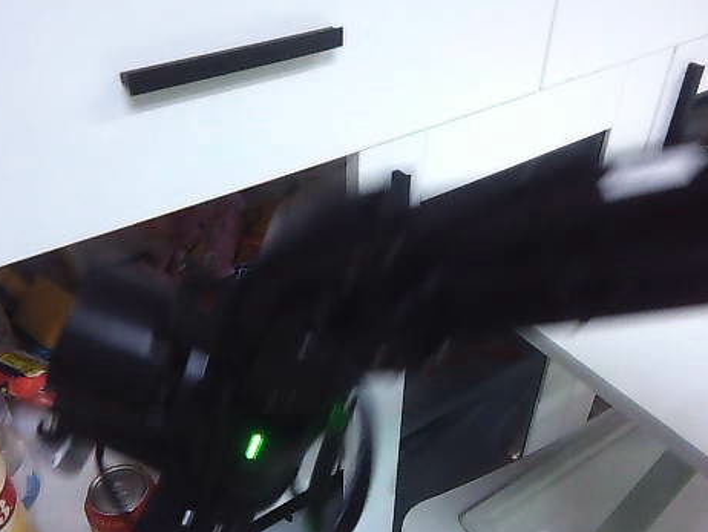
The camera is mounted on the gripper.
[request] From where this photo was taken, how far away is the spot at pixel <465, 370> in cm? Answer in JSON.
[reply] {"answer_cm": 81.4}
[request] What's the depth to the spot at pixel <104, 243> in cm? Answer in JSON.
[reply] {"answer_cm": 98.7}
[request] Tell me: the spot at pixel <26, 380> or the spot at pixel <497, 226>, which is nearer the camera? Answer in JSON.
[reply] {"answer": "spot at pixel <497, 226>"}
[request] Between the spot at pixel <503, 468> and the spot at pixel <284, 19>, which is further from where the shot was taken? Answer in JSON.
[reply] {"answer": "spot at pixel <503, 468>"}
[request] From this vantage point, how far off is the spot at pixel <307, 318> in cm? Answer in JSON.
[reply] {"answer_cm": 22.8}
